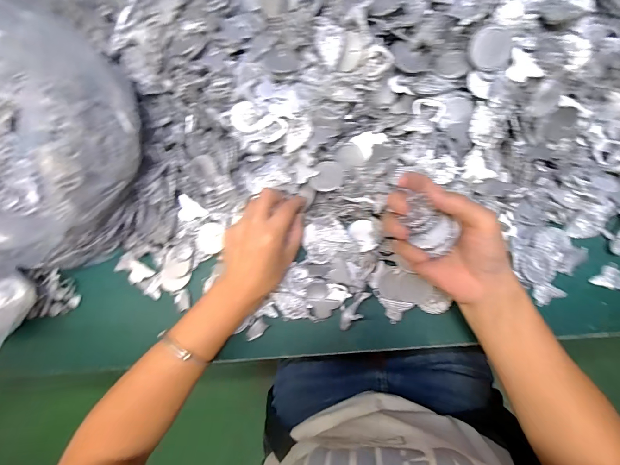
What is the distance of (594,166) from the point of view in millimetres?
363

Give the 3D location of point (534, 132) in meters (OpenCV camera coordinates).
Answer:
(0.248, -0.110, 0.370)

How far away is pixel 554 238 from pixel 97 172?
489 mm

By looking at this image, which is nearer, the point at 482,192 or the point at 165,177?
the point at 482,192

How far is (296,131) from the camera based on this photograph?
0.377 m

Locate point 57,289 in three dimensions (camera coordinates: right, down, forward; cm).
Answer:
(-32.5, 7.4, 44.8)

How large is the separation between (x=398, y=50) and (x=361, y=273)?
9.37 inches

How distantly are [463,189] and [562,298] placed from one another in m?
0.165

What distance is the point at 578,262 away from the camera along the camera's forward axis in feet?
1.142

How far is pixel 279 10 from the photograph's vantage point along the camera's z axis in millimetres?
366

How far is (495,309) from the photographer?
28.7 centimetres

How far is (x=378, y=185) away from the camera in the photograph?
0.365 m

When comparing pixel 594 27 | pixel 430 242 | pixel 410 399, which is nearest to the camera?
pixel 430 242

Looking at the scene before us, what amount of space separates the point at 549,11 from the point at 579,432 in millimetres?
379

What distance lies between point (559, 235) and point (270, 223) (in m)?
0.307

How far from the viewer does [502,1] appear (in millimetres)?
337

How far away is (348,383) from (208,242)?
0.256 metres

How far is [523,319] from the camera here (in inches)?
11.11

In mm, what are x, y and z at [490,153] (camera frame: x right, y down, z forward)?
(193, -84, 360)

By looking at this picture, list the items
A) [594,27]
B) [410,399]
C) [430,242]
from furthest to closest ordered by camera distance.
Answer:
1. [410,399]
2. [594,27]
3. [430,242]

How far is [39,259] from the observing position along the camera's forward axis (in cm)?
40.6

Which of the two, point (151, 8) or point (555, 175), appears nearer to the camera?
point (555, 175)

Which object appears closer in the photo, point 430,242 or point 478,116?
point 430,242
